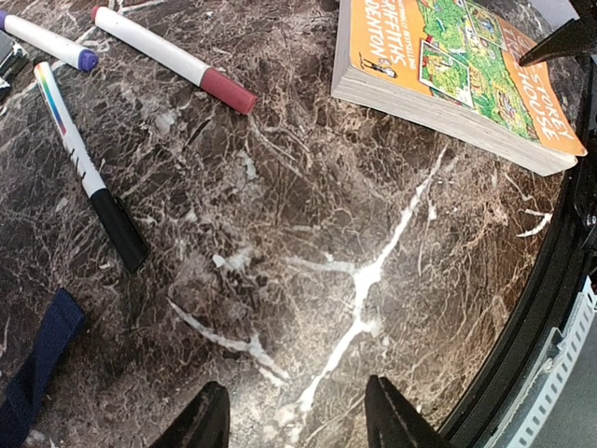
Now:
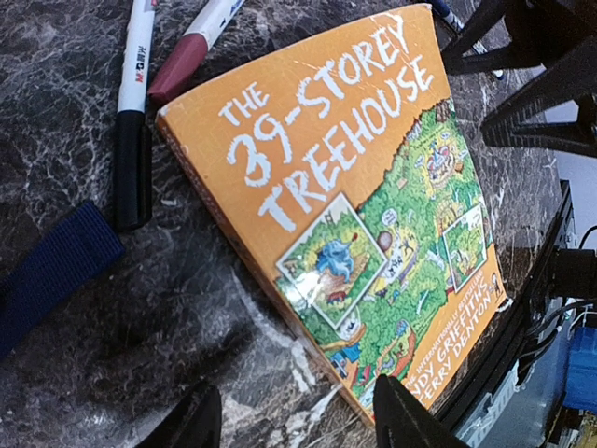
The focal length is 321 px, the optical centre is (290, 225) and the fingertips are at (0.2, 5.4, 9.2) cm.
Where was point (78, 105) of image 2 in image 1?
[29, 225]
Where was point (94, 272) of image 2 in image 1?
[70, 334]
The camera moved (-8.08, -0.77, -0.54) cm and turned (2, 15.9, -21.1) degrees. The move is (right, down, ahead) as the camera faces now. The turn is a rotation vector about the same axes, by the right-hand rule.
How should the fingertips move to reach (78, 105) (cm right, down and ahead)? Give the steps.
Match in image 1: (29, 225)
Lens distortion: too large to triangulate
Depth ≈ 9.4 cm
Right of the camera ≈ -7.7 cm
Down from the camera ≈ -4.3 cm
From the fingertips = (right, down, depth) − fingertips = (-7.7, -4.3, 9.4) − (0.2, 5.4, 9.2) = (-7.9, -9.7, 0.2) cm
Would closing now pinch that exact spot? no
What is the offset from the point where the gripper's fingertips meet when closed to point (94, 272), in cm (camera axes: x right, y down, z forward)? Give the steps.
Match in image 1: (70, 334)
Lens distortion: too large to triangulate
Depth ≈ 9.3 cm
Right of the camera ≈ -6.5 cm
Down from the camera ≈ 1.6 cm
From the fingertips = (right, down, depth) − fingertips = (-6.5, 1.6, 9.3) − (0.2, 5.4, 9.2) = (-6.7, -3.8, 0.1) cm
Would closing now pinch that exact spot? no
